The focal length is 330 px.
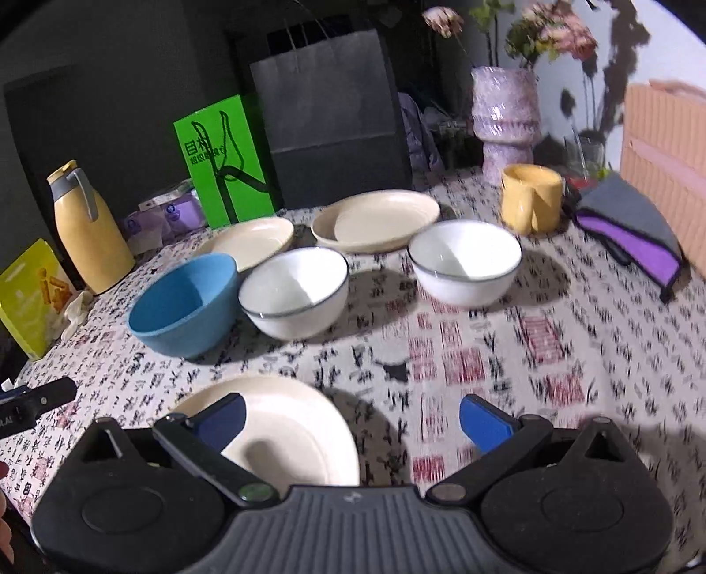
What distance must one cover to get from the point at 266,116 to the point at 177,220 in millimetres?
363

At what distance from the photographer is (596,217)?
35.2 centimetres

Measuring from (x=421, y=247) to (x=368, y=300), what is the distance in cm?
8.6

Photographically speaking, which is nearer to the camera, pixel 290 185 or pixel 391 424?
pixel 391 424

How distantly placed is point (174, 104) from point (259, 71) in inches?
105.16

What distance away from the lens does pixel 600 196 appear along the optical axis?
0.361m

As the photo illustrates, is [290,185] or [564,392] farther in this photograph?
[290,185]

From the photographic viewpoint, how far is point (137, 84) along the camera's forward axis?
76.97 inches

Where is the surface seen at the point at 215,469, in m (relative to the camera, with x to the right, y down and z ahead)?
(-0.030, 0.033, 0.062)

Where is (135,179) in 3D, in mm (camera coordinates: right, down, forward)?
(-2230, -1419, 2582)

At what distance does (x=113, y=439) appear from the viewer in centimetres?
6.5

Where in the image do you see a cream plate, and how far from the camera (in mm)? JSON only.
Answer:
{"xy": [287, 424], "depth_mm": 266}

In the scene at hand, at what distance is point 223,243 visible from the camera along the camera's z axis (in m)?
0.587

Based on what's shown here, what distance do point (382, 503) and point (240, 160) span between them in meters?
0.705

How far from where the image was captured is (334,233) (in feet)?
1.746

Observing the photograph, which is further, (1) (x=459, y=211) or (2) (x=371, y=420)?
(1) (x=459, y=211)

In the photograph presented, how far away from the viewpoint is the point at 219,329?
1.106 ft

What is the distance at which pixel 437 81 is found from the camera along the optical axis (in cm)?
242.7
